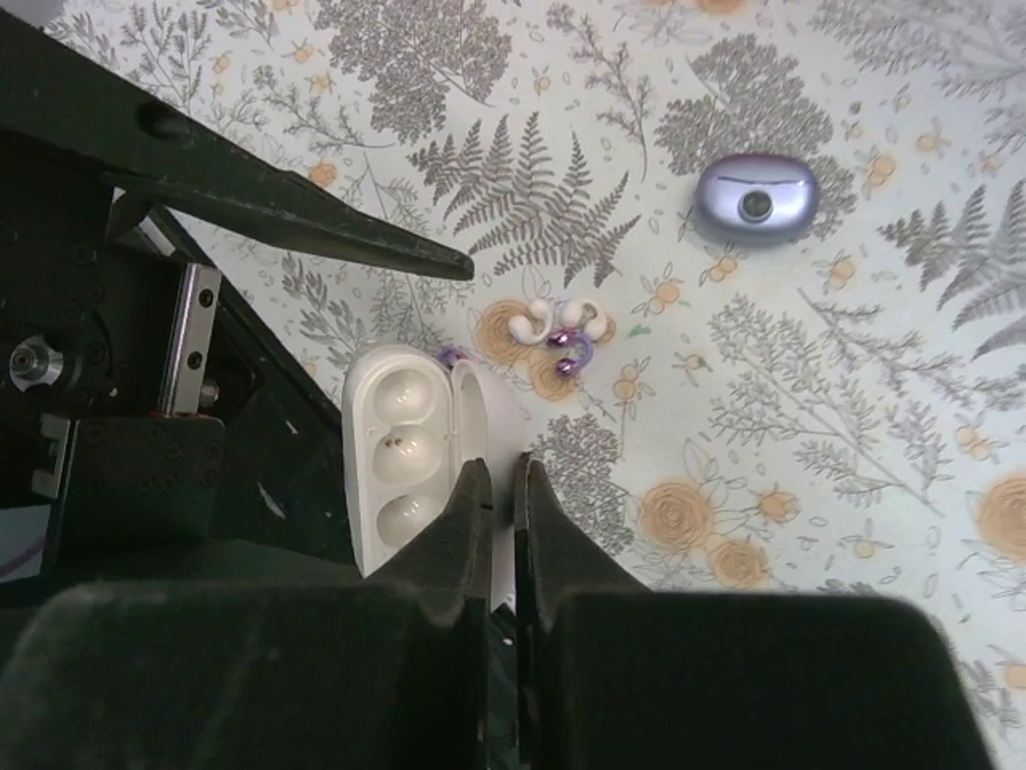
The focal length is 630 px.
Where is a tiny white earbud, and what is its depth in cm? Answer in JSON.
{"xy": [533, 329], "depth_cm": 38.2}
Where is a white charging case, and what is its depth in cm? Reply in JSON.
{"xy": [419, 421], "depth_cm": 15.2}
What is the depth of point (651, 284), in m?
0.368
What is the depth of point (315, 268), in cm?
42.7
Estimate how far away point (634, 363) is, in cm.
36.7
